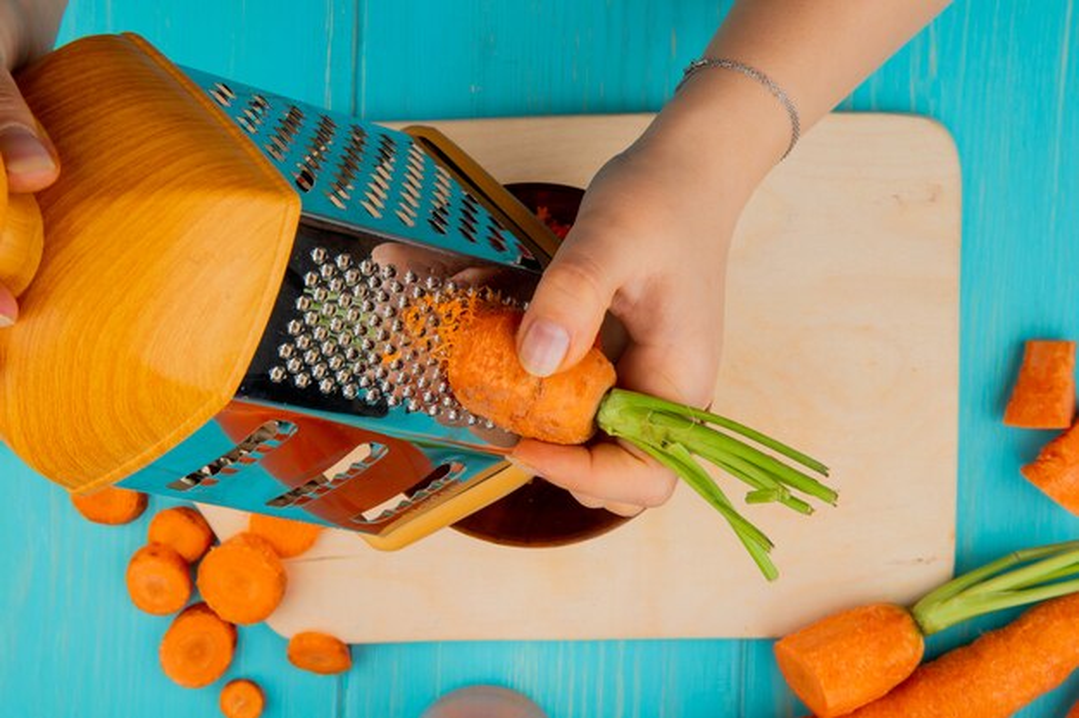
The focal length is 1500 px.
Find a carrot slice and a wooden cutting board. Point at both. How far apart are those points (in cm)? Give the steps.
Carrot slice: at (242, 579), depth ≈ 61.8 cm
Wooden cutting board: at (779, 377), depth ≈ 61.2 cm
Gap in the image plane ≈ 23.7 cm
Depth gap = 61.8 − 61.2 = 0.6 cm
Straight-line distance = √(gap in the image plane² + depth gap²) = √(23.7² + 0.6²) = 23.7 cm
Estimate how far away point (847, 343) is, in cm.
61.3
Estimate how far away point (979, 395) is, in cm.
63.3
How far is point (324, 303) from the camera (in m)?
0.427
